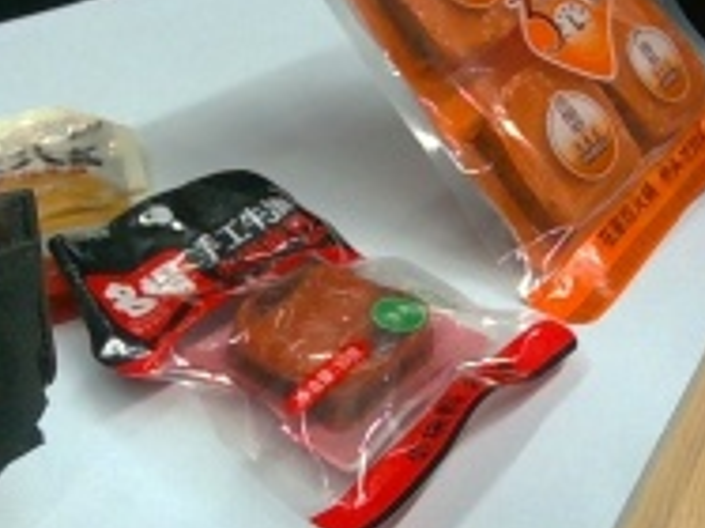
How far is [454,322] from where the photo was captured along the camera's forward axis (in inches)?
10.57

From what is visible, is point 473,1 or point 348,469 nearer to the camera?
point 348,469

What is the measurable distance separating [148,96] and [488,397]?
28.9 cm

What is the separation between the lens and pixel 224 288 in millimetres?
285

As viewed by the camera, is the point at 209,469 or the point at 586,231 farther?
the point at 586,231

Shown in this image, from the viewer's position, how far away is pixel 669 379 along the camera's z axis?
0.879 feet

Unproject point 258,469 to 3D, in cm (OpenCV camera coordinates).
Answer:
(-2.6, 5.7, 23.5)

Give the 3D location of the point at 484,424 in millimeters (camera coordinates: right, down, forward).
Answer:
(40, 48, 251)

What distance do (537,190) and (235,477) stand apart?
153 mm

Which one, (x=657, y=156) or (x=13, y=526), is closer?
(x=13, y=526)

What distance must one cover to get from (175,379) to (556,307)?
13.6cm

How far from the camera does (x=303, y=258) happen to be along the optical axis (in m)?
0.29

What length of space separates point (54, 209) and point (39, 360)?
0.24m

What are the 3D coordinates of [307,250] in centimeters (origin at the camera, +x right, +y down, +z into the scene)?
(-1.7, -0.5, 30.4)

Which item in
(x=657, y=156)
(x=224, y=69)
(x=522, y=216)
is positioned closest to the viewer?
(x=522, y=216)

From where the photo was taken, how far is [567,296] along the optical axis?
0.981 ft

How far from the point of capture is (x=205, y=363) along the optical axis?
0.26 meters

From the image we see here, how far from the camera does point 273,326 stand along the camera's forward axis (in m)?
0.26

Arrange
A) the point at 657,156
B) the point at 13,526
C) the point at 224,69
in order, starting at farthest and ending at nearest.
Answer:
the point at 224,69 → the point at 657,156 → the point at 13,526

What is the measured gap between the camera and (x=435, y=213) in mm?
355

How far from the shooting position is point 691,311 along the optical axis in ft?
0.98

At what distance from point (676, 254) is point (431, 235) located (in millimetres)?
100

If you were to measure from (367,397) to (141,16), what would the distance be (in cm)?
43.9
